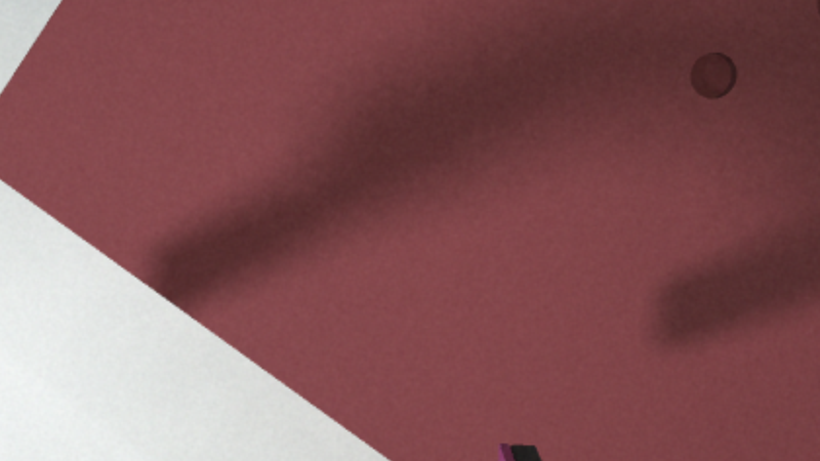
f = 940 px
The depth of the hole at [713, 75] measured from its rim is 0.3 centimeters.
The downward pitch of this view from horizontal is 81 deg.
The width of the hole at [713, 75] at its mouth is 0.8 centimeters.
